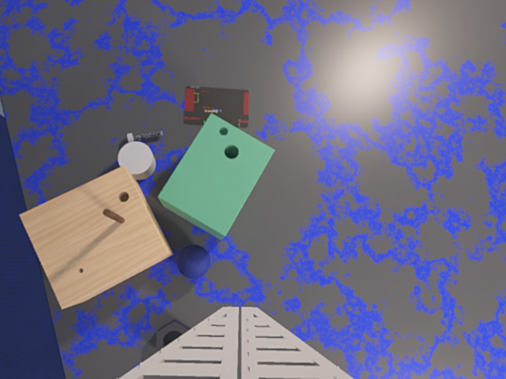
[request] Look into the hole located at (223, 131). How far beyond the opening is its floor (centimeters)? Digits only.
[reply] 0.7
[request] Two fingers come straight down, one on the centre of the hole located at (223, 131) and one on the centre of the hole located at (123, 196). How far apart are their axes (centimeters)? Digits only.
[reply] 13.0
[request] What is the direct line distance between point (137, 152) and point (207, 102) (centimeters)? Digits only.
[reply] 12.1
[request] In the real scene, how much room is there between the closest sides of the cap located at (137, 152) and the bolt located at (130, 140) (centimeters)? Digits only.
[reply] 0.6
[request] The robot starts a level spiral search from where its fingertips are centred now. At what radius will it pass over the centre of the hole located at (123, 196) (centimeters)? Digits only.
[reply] 12.5
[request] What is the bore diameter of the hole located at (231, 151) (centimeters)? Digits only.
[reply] 1.7
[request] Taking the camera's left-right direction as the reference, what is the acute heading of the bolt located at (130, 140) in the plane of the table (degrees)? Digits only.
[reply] 14
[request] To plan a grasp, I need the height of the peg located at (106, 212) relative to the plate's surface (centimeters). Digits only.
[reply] 6.4
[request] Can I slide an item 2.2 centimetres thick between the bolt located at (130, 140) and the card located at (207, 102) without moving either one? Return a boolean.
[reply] true
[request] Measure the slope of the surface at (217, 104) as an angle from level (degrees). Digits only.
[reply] 0
